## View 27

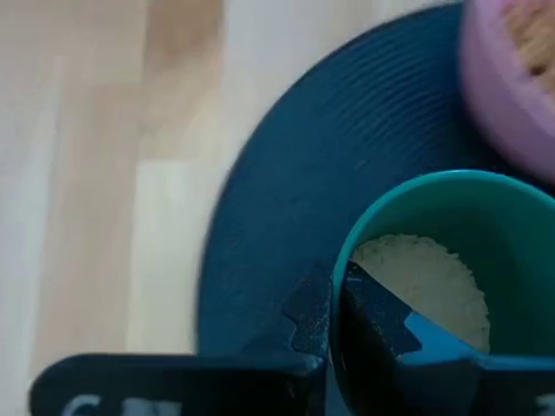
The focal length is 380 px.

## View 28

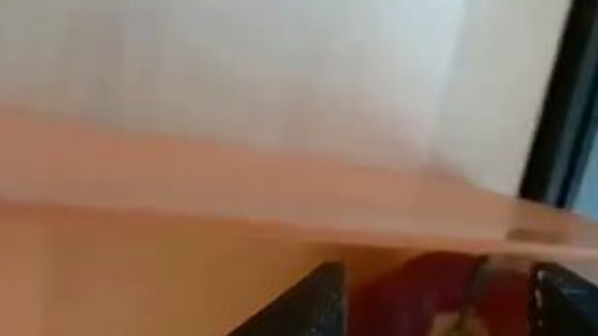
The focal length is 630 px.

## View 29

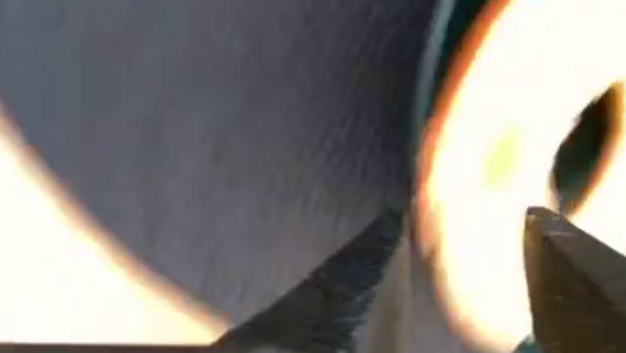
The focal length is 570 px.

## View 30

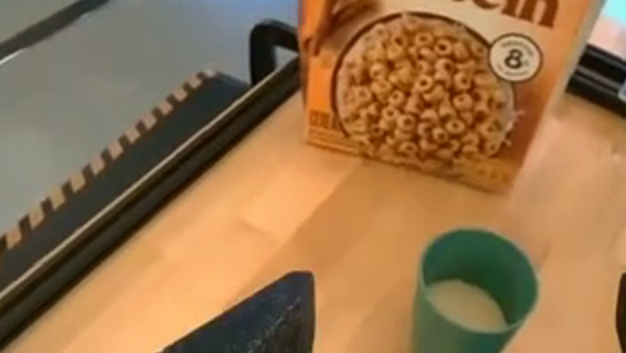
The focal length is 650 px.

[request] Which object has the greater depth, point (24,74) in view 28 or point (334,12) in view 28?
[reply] point (334,12) in view 28
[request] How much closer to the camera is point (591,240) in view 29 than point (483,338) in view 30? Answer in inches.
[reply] 11.9 inches
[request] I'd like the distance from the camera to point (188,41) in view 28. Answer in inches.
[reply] 5.5 inches
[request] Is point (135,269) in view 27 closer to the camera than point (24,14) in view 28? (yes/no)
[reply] no
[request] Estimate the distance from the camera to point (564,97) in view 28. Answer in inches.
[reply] 8.3 inches
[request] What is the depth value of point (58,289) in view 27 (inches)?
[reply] 8.2 inches
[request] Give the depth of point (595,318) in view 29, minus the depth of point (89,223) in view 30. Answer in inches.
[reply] -18.0 inches
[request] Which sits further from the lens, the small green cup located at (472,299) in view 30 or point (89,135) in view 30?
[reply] point (89,135) in view 30
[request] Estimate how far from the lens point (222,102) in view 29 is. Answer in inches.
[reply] 5.9 inches
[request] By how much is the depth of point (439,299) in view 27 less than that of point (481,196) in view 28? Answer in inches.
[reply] 1.6 inches
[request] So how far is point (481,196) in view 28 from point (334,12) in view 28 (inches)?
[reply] 2.9 inches
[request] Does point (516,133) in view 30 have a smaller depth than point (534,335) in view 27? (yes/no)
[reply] no
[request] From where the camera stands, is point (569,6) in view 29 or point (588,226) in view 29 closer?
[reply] point (569,6) in view 29
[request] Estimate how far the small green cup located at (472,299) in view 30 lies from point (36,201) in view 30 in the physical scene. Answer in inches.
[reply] 59.1 inches
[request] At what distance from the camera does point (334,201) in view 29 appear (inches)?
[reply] 6.6 inches
